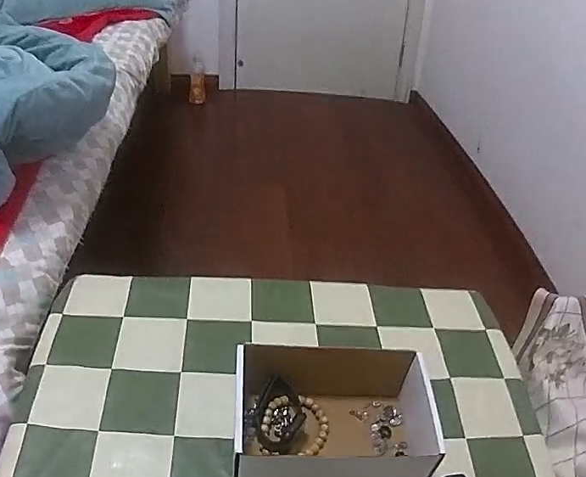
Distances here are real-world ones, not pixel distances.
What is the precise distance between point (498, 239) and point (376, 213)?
1.403 feet

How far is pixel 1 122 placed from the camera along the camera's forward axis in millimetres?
580

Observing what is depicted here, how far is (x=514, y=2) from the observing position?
1533mm

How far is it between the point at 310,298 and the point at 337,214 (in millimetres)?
1016

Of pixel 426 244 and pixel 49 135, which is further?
pixel 426 244

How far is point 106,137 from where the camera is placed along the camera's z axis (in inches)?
39.52

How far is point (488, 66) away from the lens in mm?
1768

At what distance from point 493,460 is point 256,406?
10.17 inches

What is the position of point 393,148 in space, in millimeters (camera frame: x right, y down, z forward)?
(418, -379, 2119)

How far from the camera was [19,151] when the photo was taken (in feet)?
2.292

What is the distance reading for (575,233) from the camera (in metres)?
1.272

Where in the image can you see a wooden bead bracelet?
(313, 424)

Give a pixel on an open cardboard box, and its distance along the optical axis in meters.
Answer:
[338,475], 0.410 meters

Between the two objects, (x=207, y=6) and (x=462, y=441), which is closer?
(x=462, y=441)

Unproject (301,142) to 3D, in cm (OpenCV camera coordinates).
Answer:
(4.0, -38.3, 205.2)

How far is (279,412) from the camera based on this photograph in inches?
19.13

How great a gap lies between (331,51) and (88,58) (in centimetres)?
173.5

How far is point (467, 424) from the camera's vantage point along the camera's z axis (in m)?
0.516

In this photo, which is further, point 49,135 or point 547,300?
point 547,300
